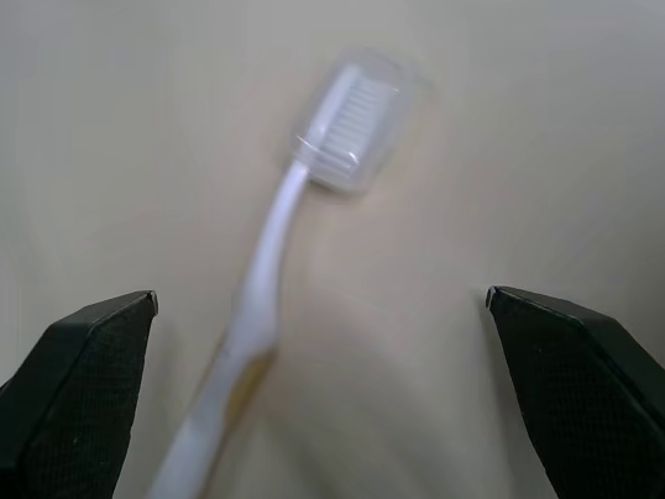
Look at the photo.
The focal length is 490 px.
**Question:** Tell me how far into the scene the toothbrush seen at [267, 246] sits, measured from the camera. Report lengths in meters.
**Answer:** 0.112

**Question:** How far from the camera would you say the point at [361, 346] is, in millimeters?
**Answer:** 108

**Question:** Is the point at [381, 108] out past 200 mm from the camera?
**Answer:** No

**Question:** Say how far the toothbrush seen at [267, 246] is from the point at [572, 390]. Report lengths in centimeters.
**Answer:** 6.7

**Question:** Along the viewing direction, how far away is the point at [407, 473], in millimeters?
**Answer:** 99

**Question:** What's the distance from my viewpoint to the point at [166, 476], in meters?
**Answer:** 0.096

